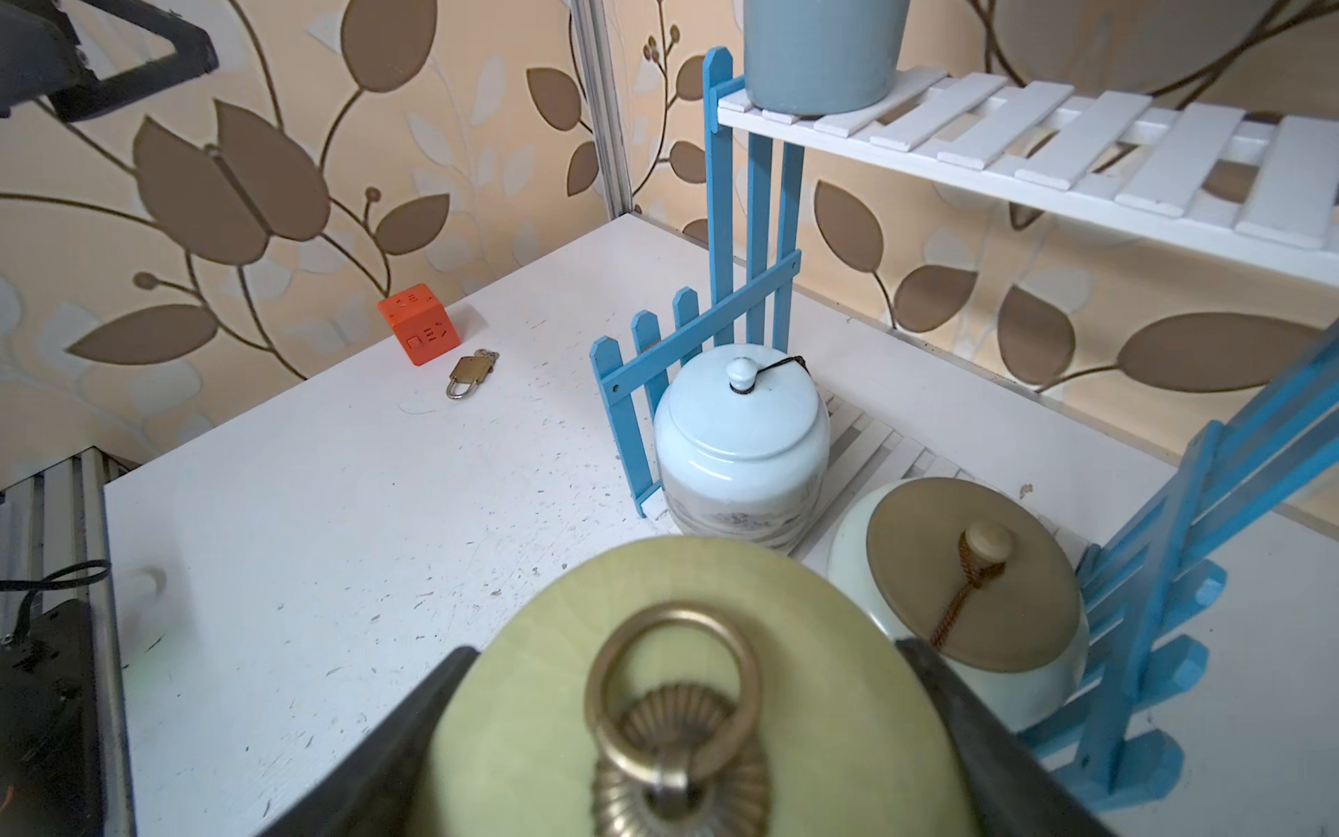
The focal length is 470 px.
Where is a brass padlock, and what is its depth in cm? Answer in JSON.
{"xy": [468, 372], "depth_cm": 55.6}
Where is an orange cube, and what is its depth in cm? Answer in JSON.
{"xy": [419, 321], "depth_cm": 55.3}
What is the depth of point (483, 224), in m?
0.722
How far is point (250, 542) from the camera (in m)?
0.429
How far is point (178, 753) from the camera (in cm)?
32.3
